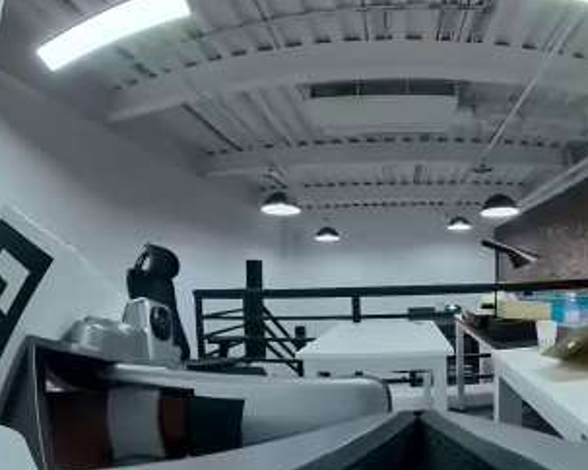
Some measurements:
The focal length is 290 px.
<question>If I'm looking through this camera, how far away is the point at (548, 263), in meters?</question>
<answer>around 3.536 m</answer>
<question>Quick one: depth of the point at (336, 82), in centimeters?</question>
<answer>around 268.9 cm</answer>
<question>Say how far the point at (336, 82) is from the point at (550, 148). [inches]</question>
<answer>around 126.1 in</answer>
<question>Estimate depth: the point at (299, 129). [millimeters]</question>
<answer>around 3966 mm</answer>
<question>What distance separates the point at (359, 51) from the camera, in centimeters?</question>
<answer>around 222.3 cm</answer>
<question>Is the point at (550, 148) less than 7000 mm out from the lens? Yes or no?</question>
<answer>yes</answer>
